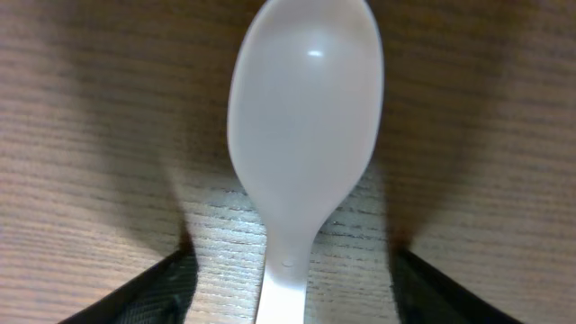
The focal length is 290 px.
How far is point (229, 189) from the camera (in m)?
0.082
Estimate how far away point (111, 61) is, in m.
0.066
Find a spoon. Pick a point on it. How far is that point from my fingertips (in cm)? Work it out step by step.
Where the fingertips would meet: at (287, 266), depth ≈ 9.5 cm
Spoon: at (304, 104), depth ≈ 6.2 cm
Forward = object depth - fingertip depth = 6.2 - 9.5 = -3.3 cm
Right of the fingertips ≈ 0.4 cm
Down from the fingertips ≈ -4.6 cm
Total distance = √(forward² + right² + down²) = √((-3.3)² + 0.4² + (-4.6)²) = 5.7 cm
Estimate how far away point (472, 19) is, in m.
0.061
